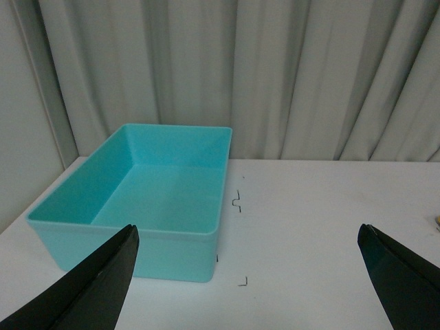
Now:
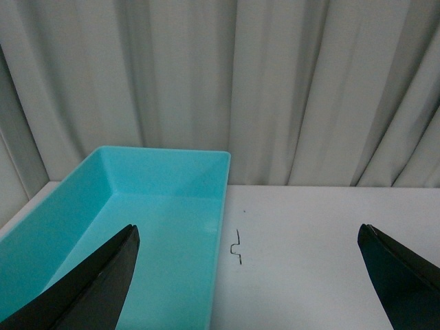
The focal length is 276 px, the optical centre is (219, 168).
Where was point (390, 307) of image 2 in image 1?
on the gripper
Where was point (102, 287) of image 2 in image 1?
on the gripper
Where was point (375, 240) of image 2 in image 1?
on the gripper
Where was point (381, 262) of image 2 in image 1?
on the gripper
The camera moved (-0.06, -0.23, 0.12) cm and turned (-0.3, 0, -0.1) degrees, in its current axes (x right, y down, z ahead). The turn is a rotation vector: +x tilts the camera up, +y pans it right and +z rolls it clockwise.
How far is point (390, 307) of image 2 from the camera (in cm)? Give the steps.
Same point in image 1: it moves with the camera, so can't triangulate
Estimated depth ≈ 8.5 cm
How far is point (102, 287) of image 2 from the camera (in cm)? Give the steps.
Same point in image 1: it moves with the camera, so can't triangulate
Estimated depth ≈ 7.5 cm
